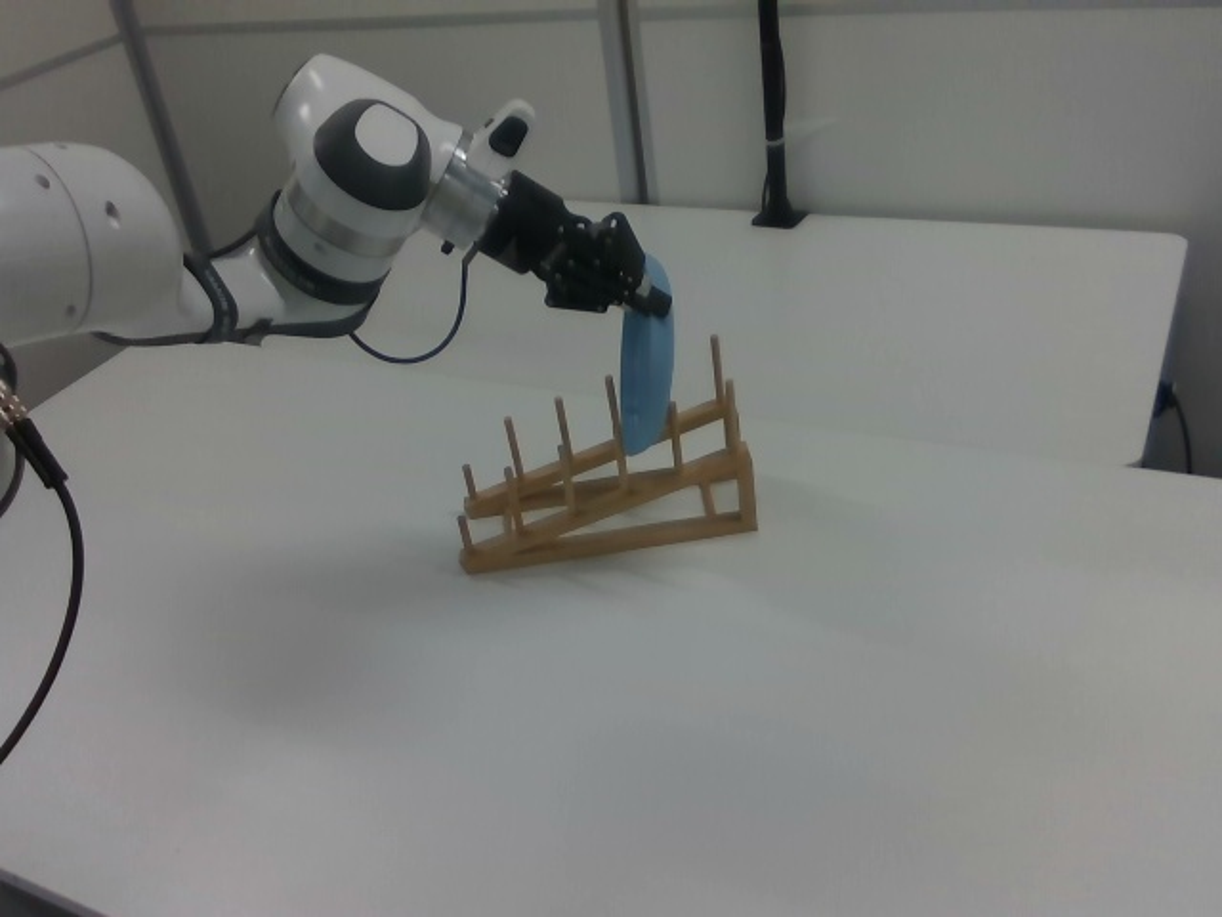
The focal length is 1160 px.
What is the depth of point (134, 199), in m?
0.671
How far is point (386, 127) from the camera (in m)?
0.861
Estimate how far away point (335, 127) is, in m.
0.847
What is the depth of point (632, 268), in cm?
98.4
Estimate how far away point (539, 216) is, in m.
0.956
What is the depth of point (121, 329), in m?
0.723
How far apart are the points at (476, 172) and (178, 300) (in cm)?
28.4
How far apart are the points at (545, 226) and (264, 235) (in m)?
0.223
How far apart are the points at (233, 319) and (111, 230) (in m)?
0.187
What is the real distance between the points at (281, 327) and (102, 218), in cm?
24.8
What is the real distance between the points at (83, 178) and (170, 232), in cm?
5.8
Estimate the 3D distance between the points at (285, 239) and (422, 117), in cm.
15.5
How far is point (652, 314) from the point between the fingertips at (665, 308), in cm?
1.5
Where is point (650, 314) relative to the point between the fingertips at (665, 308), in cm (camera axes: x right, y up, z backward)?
-1.4, -0.6, 0.5
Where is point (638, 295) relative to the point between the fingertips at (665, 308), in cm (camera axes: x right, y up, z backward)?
-2.4, 0.9, 2.2
